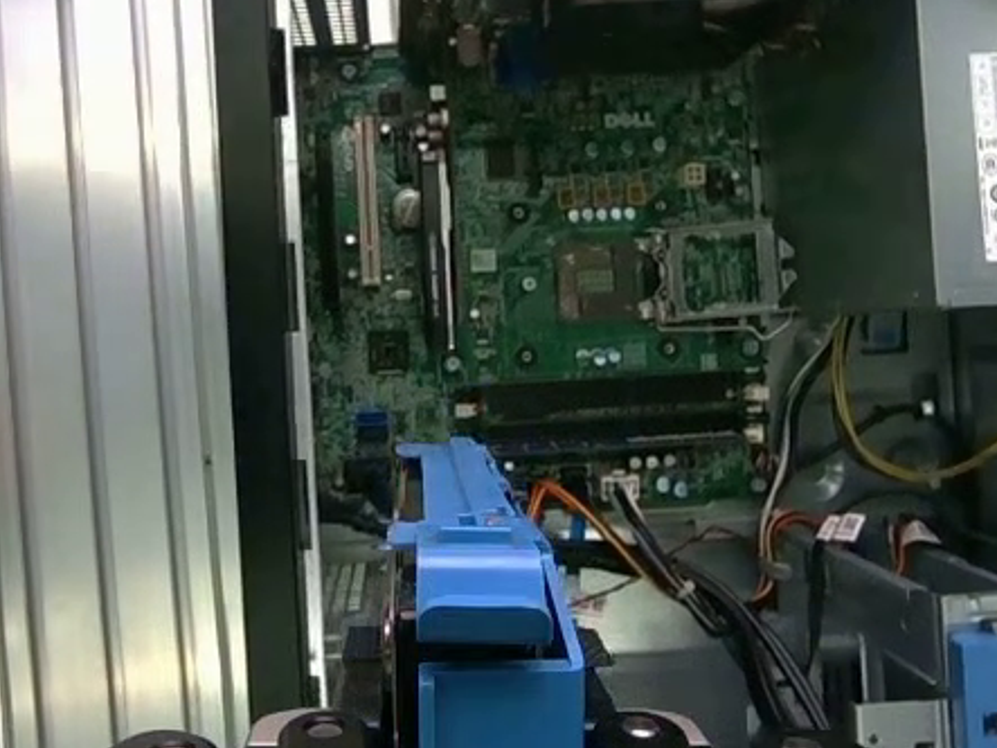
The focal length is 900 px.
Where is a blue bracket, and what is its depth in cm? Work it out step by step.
Pixel: (500, 659)
Edges: (422, 656), (577, 640)
Size in pixels = √((577 − 422)² + (656 − 640)²) = 156 px
Physical size ≈ 2.1 cm
Distance from the camera = focal length × physical size ÷ size in pixels = 900 × 2.1 ÷ 156 = 12.1 cm
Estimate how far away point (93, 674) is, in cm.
47.7
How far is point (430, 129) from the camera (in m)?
0.454
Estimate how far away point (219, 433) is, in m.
0.481
